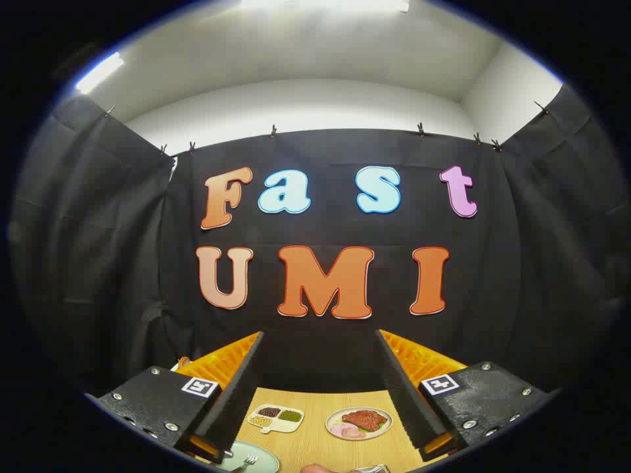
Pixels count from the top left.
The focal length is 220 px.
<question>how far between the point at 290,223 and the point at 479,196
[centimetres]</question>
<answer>~75.8 centimetres</answer>
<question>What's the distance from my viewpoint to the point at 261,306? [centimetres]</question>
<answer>~74.4 centimetres</answer>
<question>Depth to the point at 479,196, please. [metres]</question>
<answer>~0.663 metres</answer>
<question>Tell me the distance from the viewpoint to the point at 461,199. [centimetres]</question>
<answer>~67.7 centimetres</answer>
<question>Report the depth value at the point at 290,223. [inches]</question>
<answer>~30.0 inches</answer>
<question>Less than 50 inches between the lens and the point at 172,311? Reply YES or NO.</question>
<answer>YES</answer>
